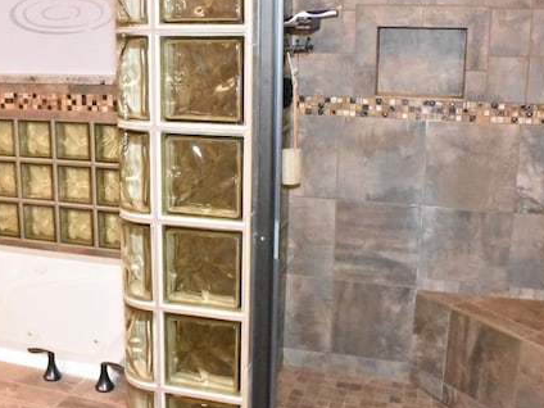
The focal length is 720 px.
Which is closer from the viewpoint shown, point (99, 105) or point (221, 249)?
point (221, 249)

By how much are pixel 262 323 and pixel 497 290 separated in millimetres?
1823

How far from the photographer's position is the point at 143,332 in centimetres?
160

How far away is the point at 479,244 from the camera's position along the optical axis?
119 inches

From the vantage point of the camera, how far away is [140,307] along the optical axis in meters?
1.57

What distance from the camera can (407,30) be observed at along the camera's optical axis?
9.93 feet

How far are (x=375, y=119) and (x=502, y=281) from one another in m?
0.85

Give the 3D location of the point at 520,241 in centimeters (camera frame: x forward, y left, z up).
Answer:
(298, -101, -15)

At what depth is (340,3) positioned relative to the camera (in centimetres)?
293

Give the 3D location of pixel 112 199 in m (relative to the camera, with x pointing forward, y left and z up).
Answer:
(3.04, 0.68, 0.02)

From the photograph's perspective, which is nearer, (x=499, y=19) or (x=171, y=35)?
(x=171, y=35)

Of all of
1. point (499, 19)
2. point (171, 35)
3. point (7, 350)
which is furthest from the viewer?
point (499, 19)

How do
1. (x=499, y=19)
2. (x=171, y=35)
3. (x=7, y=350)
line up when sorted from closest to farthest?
(x=171, y=35)
(x=7, y=350)
(x=499, y=19)

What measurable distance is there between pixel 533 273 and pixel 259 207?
1916 millimetres

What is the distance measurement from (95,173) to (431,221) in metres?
1.43

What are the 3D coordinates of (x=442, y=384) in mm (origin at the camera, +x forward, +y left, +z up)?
(3023, -696, -739)

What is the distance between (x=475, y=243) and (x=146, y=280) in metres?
1.85

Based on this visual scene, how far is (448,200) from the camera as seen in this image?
119 inches

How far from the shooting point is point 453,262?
3.07m

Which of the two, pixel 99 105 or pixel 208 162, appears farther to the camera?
pixel 99 105

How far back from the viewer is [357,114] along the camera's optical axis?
3022 millimetres

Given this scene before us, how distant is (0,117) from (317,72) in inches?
54.6

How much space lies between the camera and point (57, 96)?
2.97m
